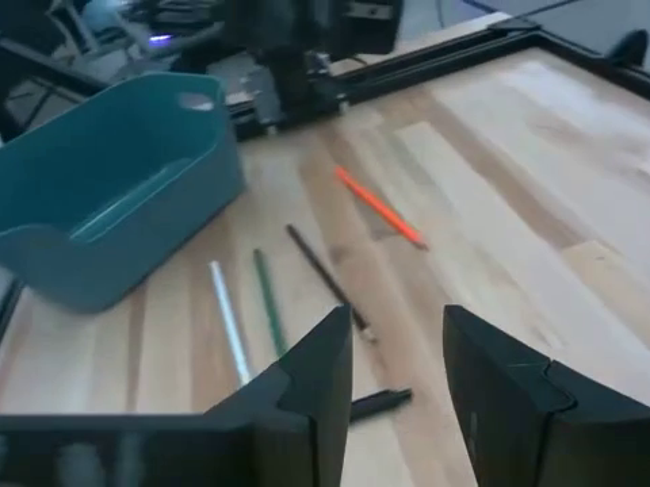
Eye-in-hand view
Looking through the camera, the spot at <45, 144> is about 493 millimeters away.
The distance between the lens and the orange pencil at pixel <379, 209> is 440 millimeters.
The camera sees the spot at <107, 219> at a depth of 542 millimeters.
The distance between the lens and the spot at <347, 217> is 449 millimeters.
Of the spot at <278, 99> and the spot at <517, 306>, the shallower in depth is the spot at <517, 306>.
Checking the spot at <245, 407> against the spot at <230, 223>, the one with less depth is the spot at <245, 407>.
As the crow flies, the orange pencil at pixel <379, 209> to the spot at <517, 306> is 170 millimeters.
